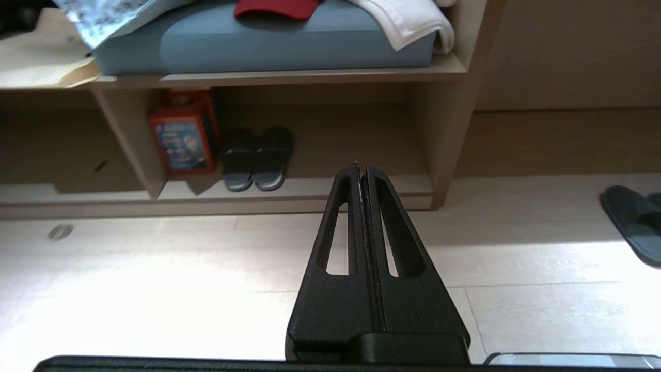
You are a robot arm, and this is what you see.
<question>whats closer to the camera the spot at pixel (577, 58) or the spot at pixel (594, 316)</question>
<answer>the spot at pixel (594, 316)</answer>
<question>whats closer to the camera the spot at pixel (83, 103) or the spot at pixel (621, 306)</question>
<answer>the spot at pixel (621, 306)</answer>
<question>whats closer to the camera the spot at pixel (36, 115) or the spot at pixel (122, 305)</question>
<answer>the spot at pixel (122, 305)</answer>
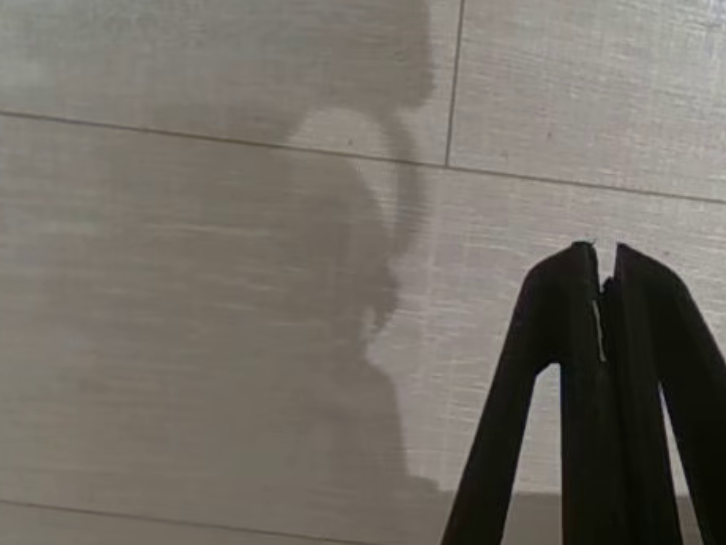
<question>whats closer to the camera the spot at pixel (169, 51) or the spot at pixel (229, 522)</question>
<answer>the spot at pixel (169, 51)</answer>
